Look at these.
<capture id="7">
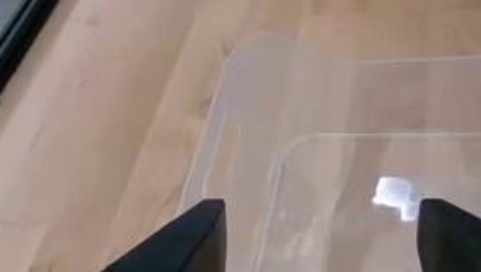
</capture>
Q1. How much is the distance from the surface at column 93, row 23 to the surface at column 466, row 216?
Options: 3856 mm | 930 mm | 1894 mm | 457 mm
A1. 457 mm

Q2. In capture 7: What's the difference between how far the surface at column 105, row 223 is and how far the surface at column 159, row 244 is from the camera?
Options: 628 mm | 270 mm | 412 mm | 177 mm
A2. 270 mm

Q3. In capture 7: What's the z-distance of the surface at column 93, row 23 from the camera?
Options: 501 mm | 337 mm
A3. 501 mm

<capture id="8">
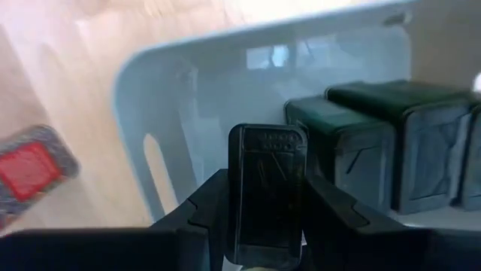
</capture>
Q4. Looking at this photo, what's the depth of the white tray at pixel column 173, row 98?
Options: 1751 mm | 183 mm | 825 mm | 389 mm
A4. 183 mm

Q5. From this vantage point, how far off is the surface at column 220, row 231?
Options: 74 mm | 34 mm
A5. 74 mm

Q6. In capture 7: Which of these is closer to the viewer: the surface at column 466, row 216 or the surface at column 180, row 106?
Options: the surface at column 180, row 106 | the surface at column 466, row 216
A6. the surface at column 466, row 216

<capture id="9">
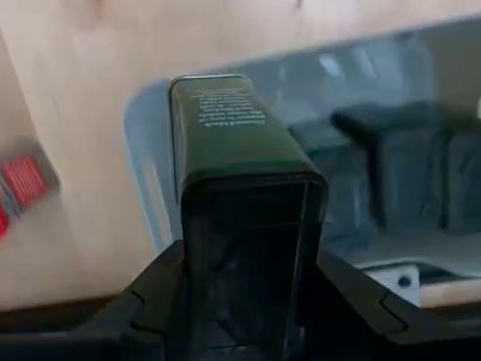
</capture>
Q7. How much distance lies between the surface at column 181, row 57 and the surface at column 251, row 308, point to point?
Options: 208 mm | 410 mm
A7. 208 mm

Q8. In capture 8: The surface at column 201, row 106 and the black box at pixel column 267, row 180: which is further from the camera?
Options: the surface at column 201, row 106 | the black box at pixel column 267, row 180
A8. the surface at column 201, row 106

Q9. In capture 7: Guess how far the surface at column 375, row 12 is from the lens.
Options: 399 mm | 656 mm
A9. 399 mm

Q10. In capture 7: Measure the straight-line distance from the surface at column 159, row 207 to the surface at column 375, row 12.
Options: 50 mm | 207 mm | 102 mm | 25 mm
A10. 207 mm

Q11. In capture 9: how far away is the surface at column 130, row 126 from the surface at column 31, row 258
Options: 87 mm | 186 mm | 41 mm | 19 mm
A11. 186 mm

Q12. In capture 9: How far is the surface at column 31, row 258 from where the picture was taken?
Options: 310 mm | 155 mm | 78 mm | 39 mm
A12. 310 mm

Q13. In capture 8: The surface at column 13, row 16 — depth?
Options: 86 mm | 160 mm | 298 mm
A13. 160 mm

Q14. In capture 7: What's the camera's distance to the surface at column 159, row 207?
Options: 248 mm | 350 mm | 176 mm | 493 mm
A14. 350 mm

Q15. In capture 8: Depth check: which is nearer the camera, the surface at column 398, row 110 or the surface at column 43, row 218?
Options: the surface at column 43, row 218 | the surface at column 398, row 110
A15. the surface at column 398, row 110

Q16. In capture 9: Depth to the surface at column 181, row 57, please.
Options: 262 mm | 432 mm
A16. 262 mm

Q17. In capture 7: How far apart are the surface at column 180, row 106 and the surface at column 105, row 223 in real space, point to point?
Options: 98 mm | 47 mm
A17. 98 mm

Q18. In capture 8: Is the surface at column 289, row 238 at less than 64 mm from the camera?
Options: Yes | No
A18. No

